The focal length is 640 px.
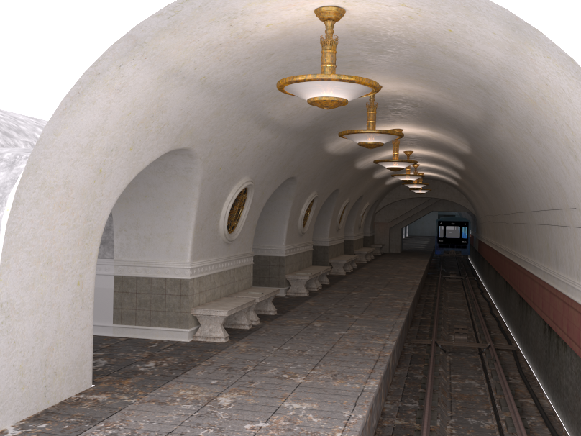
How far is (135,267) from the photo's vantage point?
10.2m

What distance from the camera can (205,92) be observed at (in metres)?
7.54

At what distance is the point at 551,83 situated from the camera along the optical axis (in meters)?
5.49

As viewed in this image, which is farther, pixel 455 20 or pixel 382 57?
pixel 382 57

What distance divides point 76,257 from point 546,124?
5216 millimetres

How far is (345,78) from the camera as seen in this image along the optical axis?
575 centimetres

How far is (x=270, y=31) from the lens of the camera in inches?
262

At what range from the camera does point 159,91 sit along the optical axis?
6755 millimetres

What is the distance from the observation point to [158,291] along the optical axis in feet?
33.1

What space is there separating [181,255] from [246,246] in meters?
2.83

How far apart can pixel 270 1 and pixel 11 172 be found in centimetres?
421

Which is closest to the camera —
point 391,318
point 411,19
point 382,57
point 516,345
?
point 411,19

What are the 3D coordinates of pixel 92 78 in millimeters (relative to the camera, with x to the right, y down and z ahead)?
(-1743, -1232, 5691)

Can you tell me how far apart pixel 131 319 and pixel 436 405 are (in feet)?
16.7

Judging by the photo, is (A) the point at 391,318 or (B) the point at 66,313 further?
(A) the point at 391,318

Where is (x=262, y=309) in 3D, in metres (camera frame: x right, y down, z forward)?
(-0.55, 1.83, 12.82)

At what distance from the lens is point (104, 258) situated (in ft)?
33.9

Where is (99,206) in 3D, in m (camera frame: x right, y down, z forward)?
(-2.10, -0.13, 7.11)

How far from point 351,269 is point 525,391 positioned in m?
12.3

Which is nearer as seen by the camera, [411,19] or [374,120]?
[411,19]

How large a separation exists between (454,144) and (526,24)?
1007 centimetres

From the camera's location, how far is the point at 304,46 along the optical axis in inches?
290

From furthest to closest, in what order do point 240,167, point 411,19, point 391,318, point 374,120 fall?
point 391,318 > point 240,167 > point 374,120 > point 411,19
